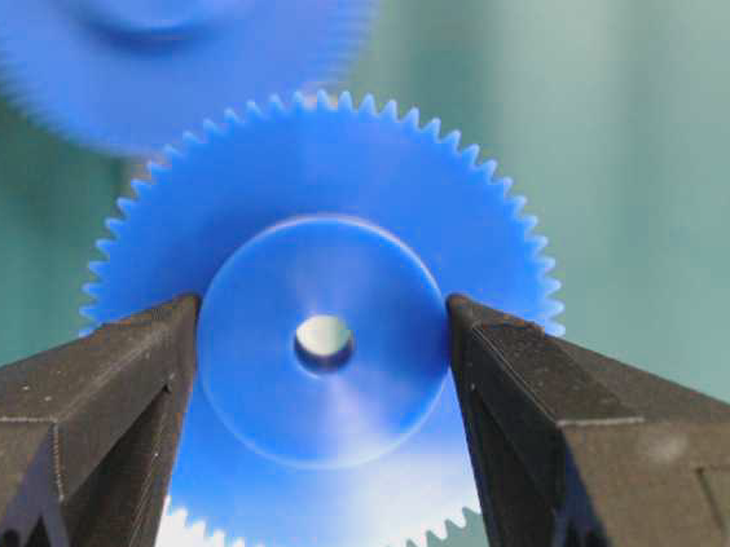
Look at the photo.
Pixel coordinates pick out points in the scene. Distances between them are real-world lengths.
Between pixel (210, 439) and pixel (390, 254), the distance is 5.2 cm.
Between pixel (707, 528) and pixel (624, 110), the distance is 21.7 cm.
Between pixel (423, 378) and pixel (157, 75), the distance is 11.4 cm.
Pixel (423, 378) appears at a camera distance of 16.1 cm.
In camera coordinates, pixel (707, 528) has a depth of 7.3 cm.
